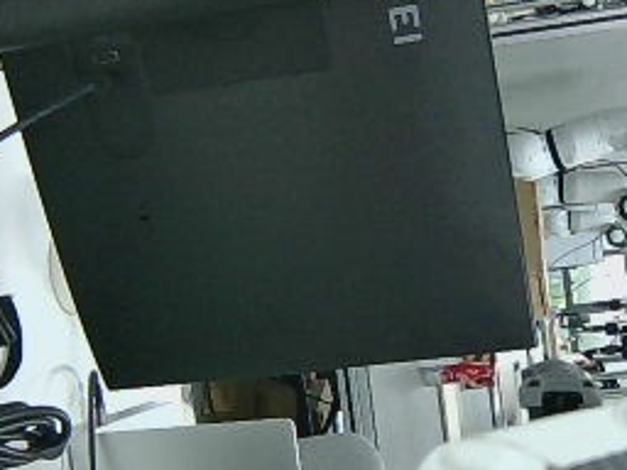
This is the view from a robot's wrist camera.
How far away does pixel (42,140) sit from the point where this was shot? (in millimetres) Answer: approx. 778mm
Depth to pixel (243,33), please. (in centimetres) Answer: approx. 70.7cm
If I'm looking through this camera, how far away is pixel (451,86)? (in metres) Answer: approx. 0.681m
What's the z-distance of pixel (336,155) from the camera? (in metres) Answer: approx. 0.716m
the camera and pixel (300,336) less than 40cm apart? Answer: nope
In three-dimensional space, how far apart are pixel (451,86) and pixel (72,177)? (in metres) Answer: approx. 0.266m
